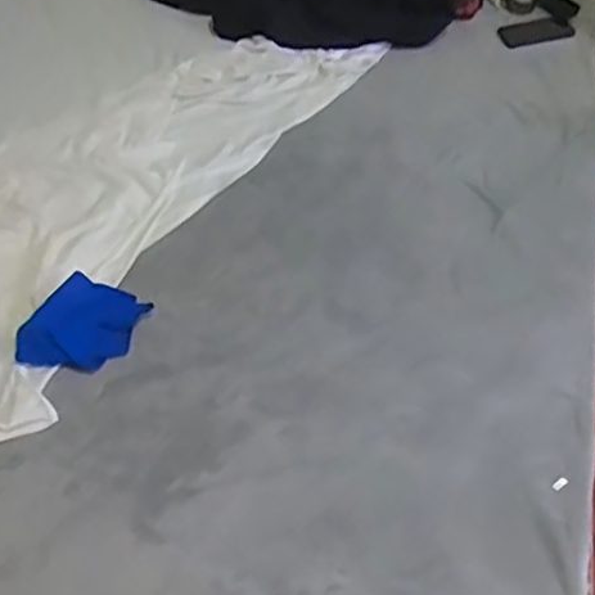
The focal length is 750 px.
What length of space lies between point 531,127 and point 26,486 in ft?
3.75

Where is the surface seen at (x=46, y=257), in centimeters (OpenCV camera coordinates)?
(-43.4, -6.7, 135.0)

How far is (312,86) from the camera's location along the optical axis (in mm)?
1704

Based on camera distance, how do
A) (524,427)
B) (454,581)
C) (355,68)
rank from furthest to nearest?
1. (355,68)
2. (524,427)
3. (454,581)

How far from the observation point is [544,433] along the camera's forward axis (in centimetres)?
106.4

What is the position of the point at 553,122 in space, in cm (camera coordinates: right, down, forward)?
(52.1, -35.5, 152.8)

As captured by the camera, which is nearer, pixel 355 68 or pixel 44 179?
pixel 44 179

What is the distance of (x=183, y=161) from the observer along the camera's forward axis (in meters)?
1.54

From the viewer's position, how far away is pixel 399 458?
1.05 m

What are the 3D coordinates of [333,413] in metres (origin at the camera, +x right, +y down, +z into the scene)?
(0.054, 0.172, 1.105)

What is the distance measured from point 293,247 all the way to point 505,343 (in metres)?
0.41

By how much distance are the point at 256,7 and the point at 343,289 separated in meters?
0.90

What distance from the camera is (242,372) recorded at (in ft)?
3.85

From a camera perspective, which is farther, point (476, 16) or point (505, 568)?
point (476, 16)

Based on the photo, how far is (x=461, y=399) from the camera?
112.0 cm

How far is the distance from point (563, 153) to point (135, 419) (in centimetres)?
96.2

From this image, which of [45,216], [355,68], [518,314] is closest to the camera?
[518,314]

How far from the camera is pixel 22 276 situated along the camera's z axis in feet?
4.34

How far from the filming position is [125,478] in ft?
3.46

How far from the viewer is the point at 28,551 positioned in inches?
39.08

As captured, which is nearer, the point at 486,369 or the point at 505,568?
the point at 505,568

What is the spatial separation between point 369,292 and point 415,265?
104 millimetres

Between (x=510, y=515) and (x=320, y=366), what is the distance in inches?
14.27
